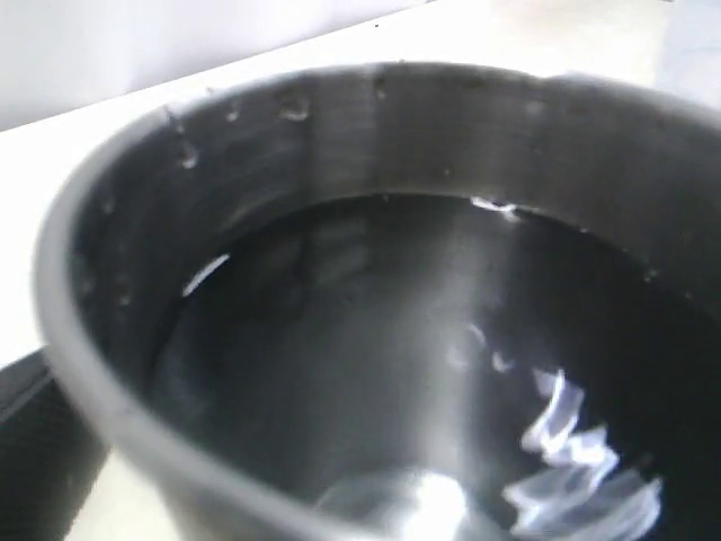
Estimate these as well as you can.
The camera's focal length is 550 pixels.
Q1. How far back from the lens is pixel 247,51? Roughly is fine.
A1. roughly 562 millimeters

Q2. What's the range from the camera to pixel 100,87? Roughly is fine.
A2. roughly 456 millimeters

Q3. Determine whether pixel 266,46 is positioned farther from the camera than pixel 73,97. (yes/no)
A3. yes

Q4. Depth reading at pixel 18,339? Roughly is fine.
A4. roughly 240 millimeters

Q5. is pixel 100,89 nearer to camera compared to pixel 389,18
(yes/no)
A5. yes

